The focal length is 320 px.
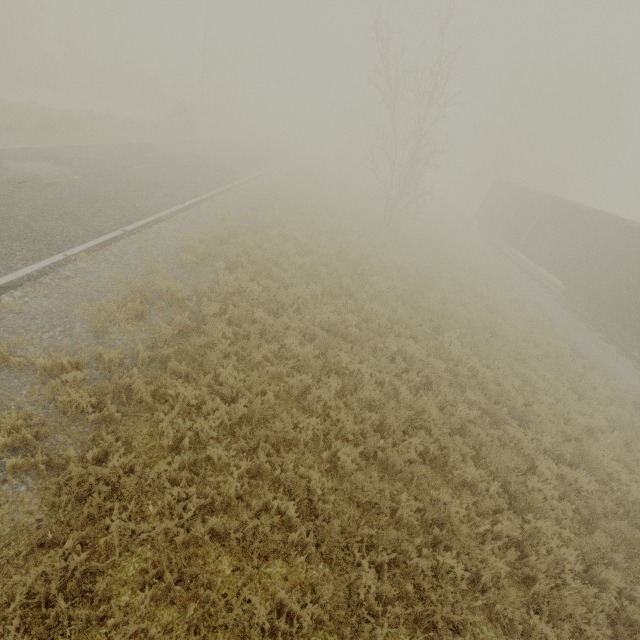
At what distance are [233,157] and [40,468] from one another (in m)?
26.7

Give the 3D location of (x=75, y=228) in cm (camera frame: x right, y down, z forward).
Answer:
(-718, -269, 940)

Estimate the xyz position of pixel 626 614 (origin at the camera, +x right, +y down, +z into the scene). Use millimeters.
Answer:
(4823, 4634, 5035)

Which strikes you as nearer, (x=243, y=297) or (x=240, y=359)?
(x=240, y=359)

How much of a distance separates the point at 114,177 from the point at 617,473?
779 inches

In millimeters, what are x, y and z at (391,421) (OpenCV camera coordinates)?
(1491, 2116, 6672)

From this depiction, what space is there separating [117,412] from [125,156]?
16766 millimetres

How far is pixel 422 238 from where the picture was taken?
2184cm

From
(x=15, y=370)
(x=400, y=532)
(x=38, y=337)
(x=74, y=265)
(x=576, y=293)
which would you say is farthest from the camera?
(x=576, y=293)

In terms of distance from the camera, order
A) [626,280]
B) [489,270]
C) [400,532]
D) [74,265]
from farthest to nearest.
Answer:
1. [489,270]
2. [626,280]
3. [74,265]
4. [400,532]

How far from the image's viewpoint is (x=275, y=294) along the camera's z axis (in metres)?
9.98

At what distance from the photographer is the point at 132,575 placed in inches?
154

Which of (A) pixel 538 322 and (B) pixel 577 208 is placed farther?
(B) pixel 577 208

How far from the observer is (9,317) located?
20.6 ft

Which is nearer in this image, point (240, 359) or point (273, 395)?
point (273, 395)

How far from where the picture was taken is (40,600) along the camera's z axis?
330cm

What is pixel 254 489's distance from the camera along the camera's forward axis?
519 cm

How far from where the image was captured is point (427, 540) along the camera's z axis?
5.33 meters

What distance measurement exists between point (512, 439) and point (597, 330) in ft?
41.1

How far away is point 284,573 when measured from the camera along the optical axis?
14.4 feet

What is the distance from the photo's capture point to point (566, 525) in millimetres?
6234
